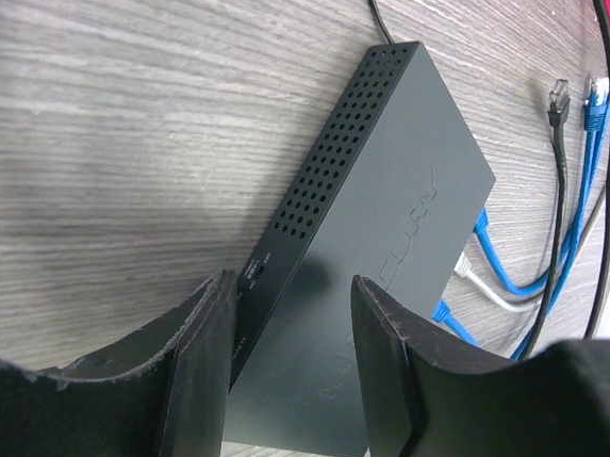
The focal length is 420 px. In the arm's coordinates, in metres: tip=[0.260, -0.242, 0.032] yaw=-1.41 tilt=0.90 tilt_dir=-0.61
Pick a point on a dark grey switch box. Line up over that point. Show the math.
Dark grey switch box: pixel (383, 200)
Going straight down, the gripper lands at: (294, 285)
Error right in the picture ≈ 0.035 m
Error up in the picture ≈ 0.028 m
Picture right, in the arm's axes = (cos(yaw), sin(yaw)) = (cos(-1.41), sin(-1.41)) = (0.160, -0.987)
Picture up, in the arm's axes = (-sin(yaw), cos(yaw)) = (0.987, 0.160)
Move = error right · picture right + error up · picture up = 0.035 · (0.160, -0.987) + 0.028 · (0.987, 0.160) = (0.033, -0.030) m
Target = tip + move = (0.260, -0.242) + (0.033, -0.030) = (0.293, -0.272) m
Length of the move = √(0.033² + (-0.030)²) = 0.045 m
Lined up before moving (within 0.02 m)? 0.045 ≥ 0.02, so no
